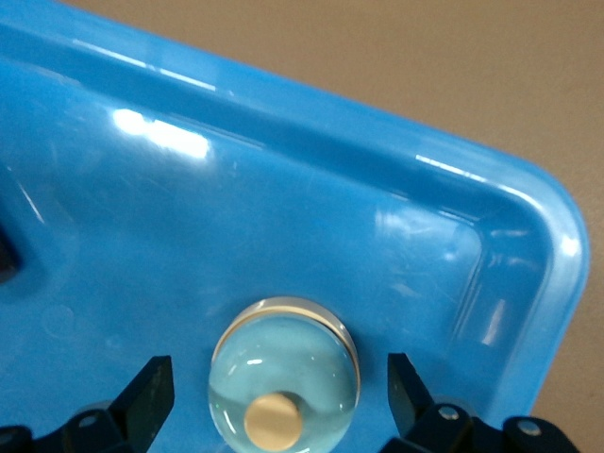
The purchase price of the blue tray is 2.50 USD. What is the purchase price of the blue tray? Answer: The purchase price of the blue tray is 2.50 USD.
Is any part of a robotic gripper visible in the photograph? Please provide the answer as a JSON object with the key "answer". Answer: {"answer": "yes"}
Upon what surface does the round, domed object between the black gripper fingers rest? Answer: The domed object rests on a glossy blue plastic tray.
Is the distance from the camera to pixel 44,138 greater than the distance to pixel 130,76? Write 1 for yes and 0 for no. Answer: 1
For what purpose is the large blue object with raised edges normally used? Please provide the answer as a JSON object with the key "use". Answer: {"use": "holding or carrying items"}
